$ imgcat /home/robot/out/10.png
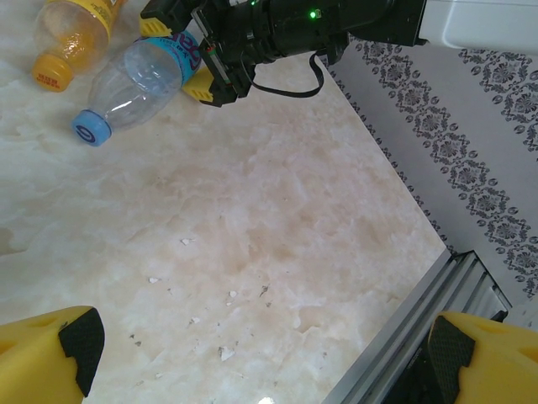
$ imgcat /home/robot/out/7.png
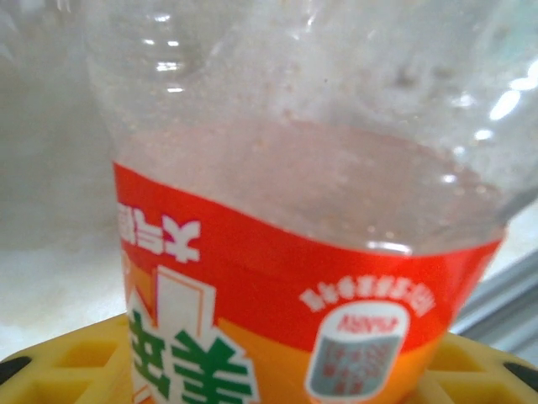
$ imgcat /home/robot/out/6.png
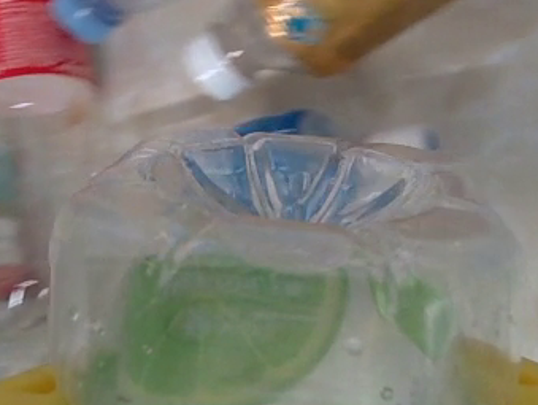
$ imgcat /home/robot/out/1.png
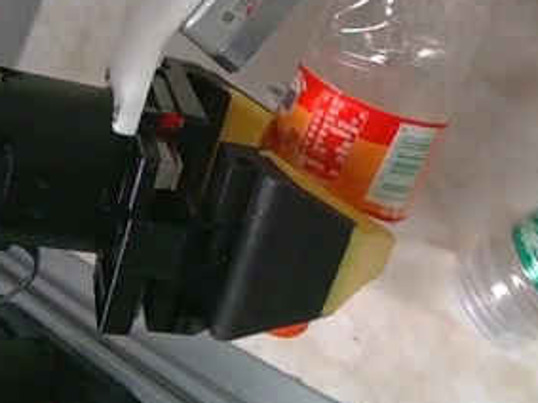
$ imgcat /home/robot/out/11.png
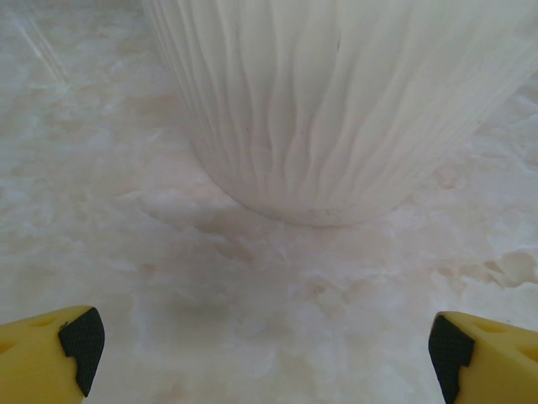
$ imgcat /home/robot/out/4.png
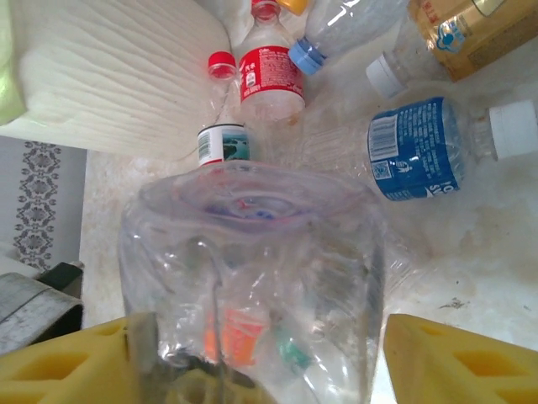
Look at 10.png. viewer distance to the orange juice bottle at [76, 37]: 0.324 m
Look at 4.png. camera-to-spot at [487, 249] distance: 0.221 m
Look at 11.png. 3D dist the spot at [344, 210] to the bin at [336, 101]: 0.110 m
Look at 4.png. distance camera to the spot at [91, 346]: 0.071 m
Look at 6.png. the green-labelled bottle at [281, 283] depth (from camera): 0.070 m
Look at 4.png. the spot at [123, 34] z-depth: 0.313 m
